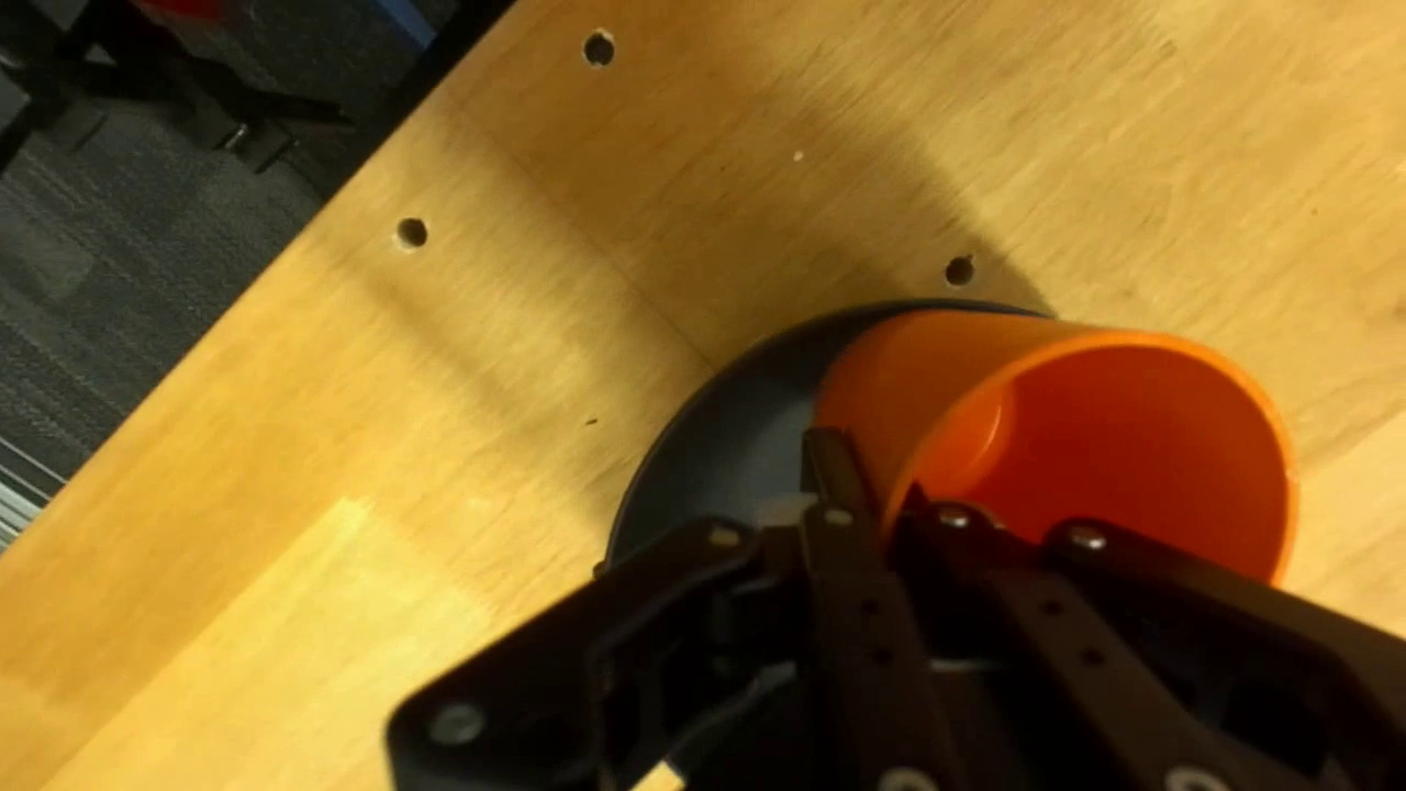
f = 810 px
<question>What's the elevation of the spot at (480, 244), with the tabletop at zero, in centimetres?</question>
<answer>around 0.0 centimetres</answer>
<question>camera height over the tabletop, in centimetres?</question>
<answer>around 25.8 centimetres</answer>
